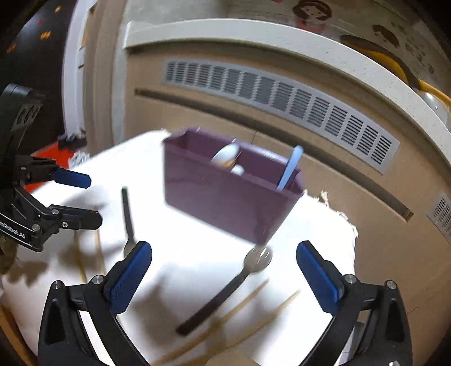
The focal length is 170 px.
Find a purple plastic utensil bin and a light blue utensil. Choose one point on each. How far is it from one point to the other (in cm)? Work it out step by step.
Purple plastic utensil bin: at (246, 206), depth ≈ 21.1 cm
Light blue utensil: at (298, 150), depth ≈ 22.9 cm
Gap in the image plane ≈ 11.1 cm
Depth gap = 22.9 − 21.1 = 1.8 cm
Total distance = √(gap in the image plane² + depth gap²) = √(11.1² + 1.8²) = 11.2 cm
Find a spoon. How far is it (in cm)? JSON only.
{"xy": [257, 260], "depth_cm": 21.5}
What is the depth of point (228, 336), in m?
0.139
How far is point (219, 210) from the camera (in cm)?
23.0
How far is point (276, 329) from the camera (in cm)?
15.1
